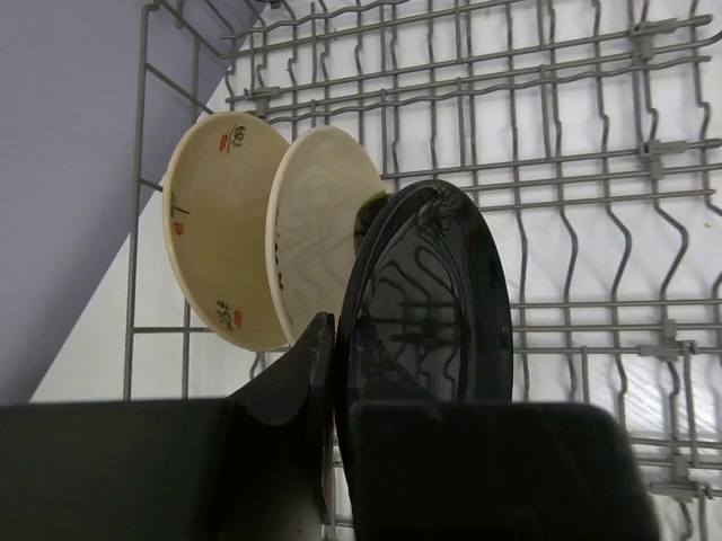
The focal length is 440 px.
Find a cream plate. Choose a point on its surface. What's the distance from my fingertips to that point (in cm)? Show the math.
Where the fingertips would meet: pixel (346, 325), depth ≈ 14.9 cm
Cream plate: pixel (227, 158), depth ≈ 27.9 cm
Forward = object depth - fingertip depth = 27.9 - 14.9 = 13.0 cm
Right of the fingertips ≈ -8.1 cm
Down from the fingertips ≈ -9.1 cm
Total distance = √(forward² + right² + down²) = √(13.0² + (-8.1)² + (-9.1)²) = 17.8 cm
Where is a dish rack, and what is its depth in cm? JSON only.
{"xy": [565, 109], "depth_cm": 31.0}
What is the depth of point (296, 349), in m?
0.110
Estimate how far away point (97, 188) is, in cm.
37.9
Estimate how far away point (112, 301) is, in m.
0.402
